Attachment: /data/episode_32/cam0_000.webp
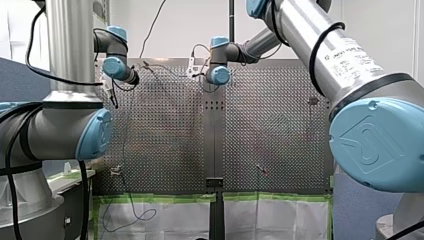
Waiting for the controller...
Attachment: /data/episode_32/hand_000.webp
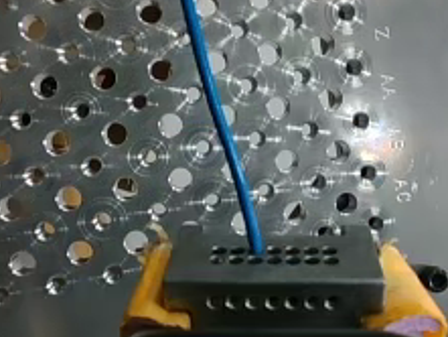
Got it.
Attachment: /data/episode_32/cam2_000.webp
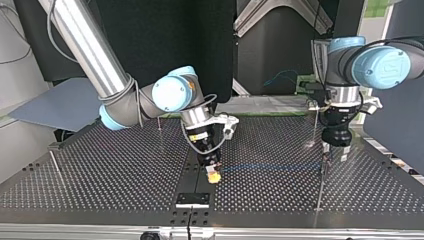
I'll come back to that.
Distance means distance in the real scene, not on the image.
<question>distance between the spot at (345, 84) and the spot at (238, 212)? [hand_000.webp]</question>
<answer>6.2 cm</answer>
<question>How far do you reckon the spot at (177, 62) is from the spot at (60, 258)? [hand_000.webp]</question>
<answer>8.2 cm</answer>
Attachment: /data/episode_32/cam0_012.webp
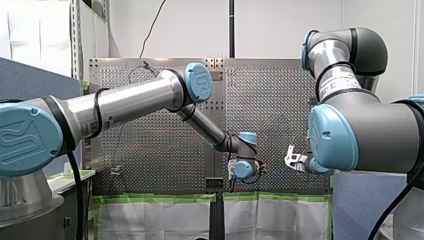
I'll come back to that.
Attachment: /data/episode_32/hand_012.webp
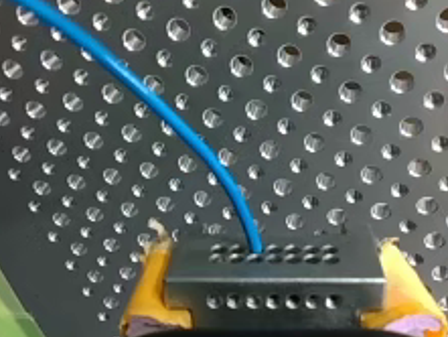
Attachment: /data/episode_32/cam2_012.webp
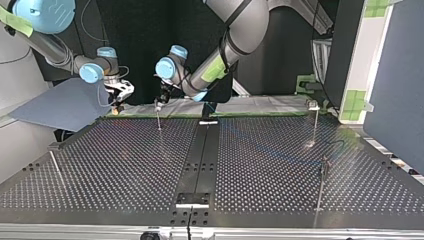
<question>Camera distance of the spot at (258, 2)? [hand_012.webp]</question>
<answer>22.9 cm</answer>
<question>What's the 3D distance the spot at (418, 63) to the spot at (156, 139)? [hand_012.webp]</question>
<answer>11.7 cm</answer>
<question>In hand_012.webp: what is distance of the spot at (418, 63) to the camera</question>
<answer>22.7 cm</answer>
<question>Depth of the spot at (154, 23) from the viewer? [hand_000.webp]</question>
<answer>21.9 cm</answer>
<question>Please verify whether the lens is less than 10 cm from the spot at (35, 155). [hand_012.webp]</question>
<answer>no</answer>
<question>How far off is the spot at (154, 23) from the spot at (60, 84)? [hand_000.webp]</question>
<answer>3.9 cm</answer>
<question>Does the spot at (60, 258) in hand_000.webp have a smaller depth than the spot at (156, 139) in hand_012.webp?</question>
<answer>yes</answer>
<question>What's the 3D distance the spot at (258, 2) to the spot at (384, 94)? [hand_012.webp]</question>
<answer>6.0 cm</answer>
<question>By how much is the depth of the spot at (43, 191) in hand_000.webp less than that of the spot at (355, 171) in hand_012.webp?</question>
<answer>3.9 cm</answer>
